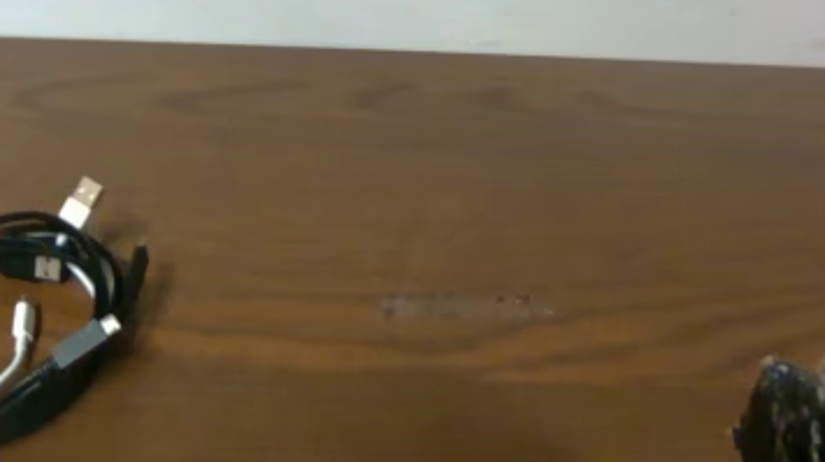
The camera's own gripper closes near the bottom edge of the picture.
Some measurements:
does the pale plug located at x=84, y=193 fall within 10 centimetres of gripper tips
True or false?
false
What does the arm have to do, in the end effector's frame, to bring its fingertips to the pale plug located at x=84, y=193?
left by 13.6 centimetres, down by 9.8 centimetres, forward by 26.9 centimetres
